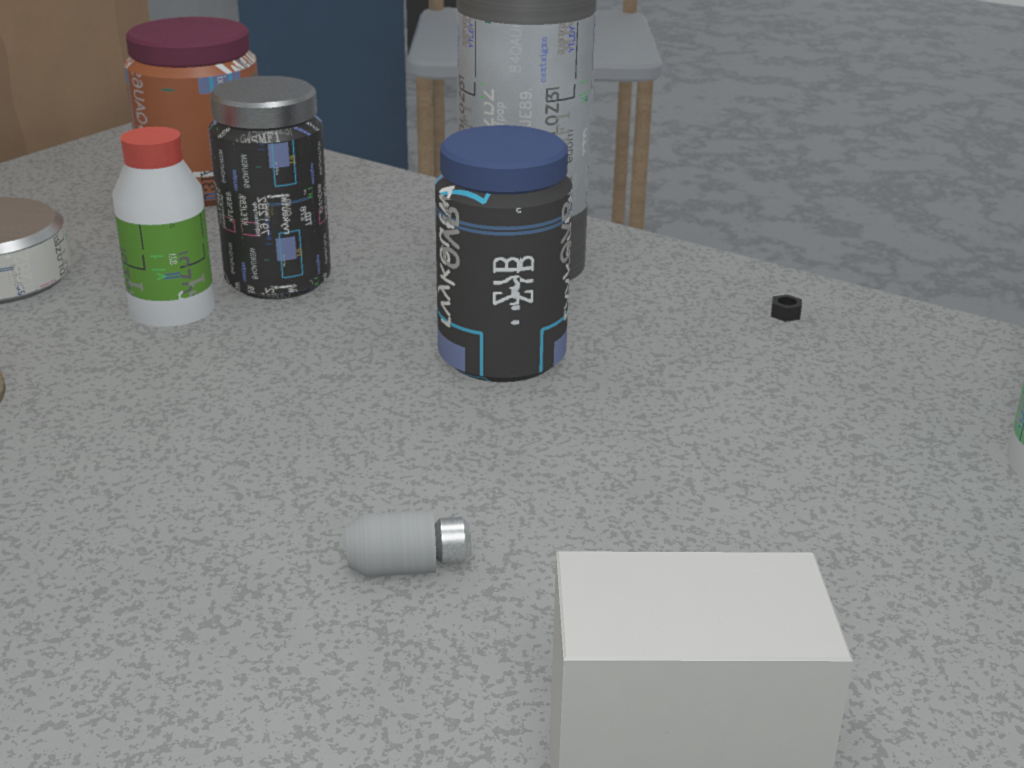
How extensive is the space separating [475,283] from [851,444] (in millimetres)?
190

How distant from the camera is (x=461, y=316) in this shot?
61.8cm

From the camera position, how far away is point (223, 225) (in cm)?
70.1

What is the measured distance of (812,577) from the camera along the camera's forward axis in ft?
1.219

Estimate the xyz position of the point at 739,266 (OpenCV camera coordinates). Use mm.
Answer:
(137, -71, 765)

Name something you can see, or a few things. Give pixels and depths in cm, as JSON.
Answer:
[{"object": "plug", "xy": [405, 542], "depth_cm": 48.4}, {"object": "bottle", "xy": [162, 231], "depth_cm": 65.9}]

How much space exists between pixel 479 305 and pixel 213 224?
0.904 ft

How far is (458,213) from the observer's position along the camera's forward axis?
59.4 cm

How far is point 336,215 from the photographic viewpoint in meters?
0.830

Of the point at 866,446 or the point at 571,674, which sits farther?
the point at 866,446

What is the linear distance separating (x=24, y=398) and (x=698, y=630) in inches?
15.54

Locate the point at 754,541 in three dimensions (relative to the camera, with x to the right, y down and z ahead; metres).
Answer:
(0.099, 0.064, 0.520)

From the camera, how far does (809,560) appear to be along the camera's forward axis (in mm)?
379

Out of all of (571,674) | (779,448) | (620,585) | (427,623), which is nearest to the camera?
(571,674)

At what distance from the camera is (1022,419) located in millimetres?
560

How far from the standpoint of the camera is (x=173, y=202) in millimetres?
656

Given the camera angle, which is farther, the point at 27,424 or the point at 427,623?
the point at 27,424

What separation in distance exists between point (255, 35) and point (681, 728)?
2.073 meters
